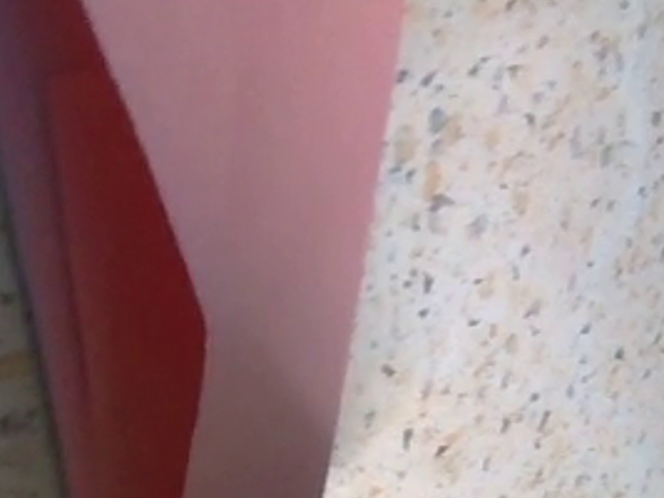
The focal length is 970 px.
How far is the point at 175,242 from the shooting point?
0.256 feet

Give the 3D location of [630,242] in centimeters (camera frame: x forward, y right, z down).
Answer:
(15.4, 4.9, -0.1)

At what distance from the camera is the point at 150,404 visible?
0.262 feet

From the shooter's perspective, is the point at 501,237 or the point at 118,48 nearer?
the point at 118,48

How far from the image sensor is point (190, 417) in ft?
0.275

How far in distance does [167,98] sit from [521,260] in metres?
0.065

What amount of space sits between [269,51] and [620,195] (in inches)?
3.27

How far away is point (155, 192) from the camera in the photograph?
0.076 metres

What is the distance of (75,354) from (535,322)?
0.252 feet

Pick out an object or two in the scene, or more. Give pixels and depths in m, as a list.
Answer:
- sheet (254, 41): 0.079 m

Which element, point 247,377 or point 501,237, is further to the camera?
point 501,237

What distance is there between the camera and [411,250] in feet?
0.348

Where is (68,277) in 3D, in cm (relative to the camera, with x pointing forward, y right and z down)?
(7.2, -1.9, 0.2)

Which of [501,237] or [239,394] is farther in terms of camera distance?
[501,237]

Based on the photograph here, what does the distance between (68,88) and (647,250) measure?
11.8cm

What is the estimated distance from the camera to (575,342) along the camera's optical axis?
0.147 meters

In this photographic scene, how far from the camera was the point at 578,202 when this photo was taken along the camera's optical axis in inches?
5.35

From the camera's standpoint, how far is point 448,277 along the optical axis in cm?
11.3
